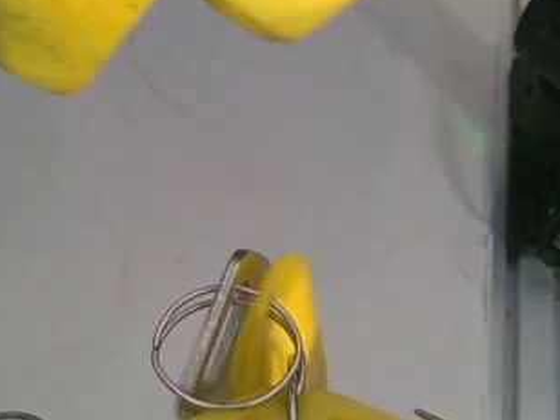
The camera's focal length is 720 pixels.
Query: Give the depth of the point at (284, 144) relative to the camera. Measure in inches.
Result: Its depth is about 20.6in.
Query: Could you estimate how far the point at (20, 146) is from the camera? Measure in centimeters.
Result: I'd say 51.8cm.
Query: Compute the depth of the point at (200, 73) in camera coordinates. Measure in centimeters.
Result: Depth: 57.2cm.
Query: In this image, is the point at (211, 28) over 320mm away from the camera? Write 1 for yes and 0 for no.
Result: 1
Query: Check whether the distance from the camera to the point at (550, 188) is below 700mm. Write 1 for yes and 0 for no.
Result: 1
